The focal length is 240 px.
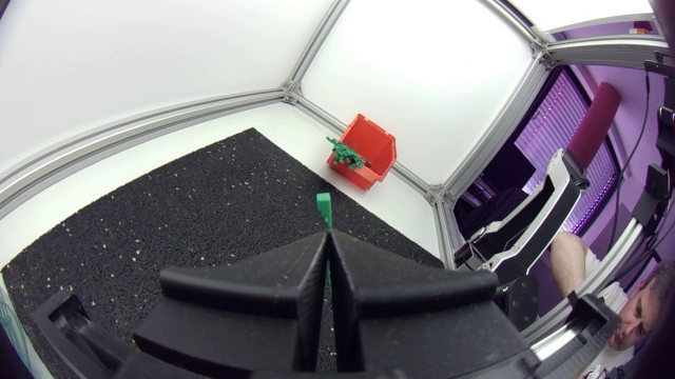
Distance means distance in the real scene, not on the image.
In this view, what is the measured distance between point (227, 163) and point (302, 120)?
1.407 feet

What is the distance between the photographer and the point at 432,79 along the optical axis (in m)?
0.73

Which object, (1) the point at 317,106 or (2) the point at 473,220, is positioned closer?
(1) the point at 317,106

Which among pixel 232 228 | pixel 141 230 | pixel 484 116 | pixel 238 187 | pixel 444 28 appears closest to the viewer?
pixel 141 230

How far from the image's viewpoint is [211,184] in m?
0.35

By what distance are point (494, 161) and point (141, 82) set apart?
7.466 feet

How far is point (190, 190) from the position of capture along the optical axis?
314 millimetres

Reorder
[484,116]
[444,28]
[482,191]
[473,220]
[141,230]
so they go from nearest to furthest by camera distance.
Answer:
[141,230], [444,28], [484,116], [473,220], [482,191]

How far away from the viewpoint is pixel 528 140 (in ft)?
6.48

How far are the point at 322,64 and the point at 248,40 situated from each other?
0.37 metres

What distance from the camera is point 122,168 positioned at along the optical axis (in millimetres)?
270

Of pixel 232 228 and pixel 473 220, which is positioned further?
pixel 473 220

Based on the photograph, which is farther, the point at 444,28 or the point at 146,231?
the point at 444,28

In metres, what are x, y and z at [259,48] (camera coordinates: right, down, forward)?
(-0.183, -0.333, 0.568)

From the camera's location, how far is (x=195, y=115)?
445mm

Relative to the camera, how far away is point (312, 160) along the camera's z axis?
0.61 meters

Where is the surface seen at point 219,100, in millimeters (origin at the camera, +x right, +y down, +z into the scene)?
(-264, -176, 527)

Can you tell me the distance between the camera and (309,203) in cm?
44.8

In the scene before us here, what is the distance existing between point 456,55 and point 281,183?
2.353 ft

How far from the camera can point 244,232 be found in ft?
1.03

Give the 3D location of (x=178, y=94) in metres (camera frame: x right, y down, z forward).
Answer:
(-0.310, -0.163, 0.411)

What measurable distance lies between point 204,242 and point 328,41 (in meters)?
0.78

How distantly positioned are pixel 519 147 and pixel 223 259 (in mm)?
2931
